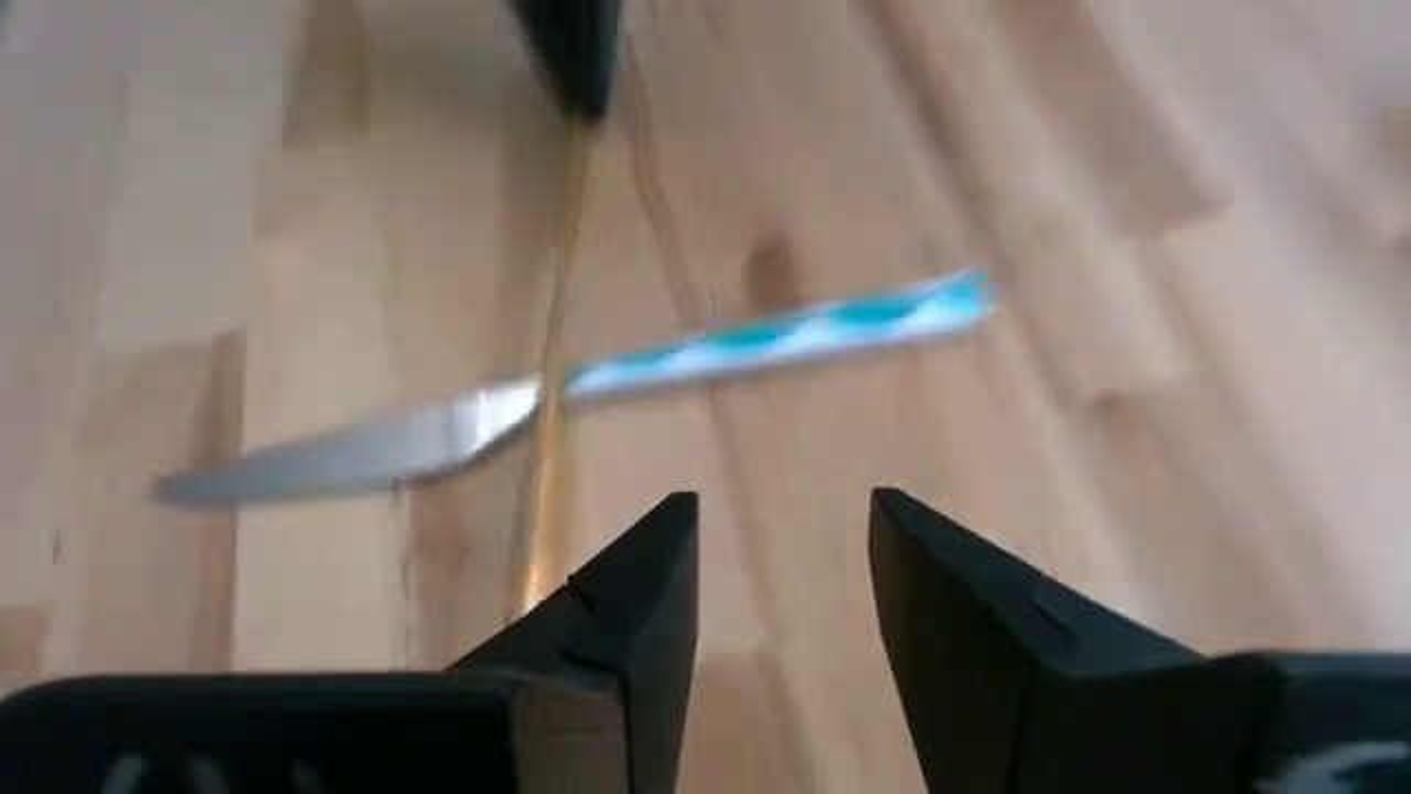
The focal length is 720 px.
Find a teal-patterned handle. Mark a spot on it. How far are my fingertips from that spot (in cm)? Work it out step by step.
Where the fingertips would meet: pixel (785, 522), depth ≈ 10.9 cm
Teal-patterned handle: pixel (938, 307), depth ≈ 21.4 cm
Ahead = object depth − fingertip depth = 21.4 − 10.9 = 10.5 cm
Right of the fingertips ≈ 5.6 cm
Down from the fingertips ≈ -4.6 cm
Distance = √(ahead² + right² + down²) = √(10.5² + 5.6² + (-4.6)²) = 12.8 cm
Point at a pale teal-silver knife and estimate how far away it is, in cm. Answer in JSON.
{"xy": [389, 451], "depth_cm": 19.5}
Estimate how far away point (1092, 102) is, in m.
0.25
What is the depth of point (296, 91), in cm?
25.3
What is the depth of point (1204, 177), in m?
0.24
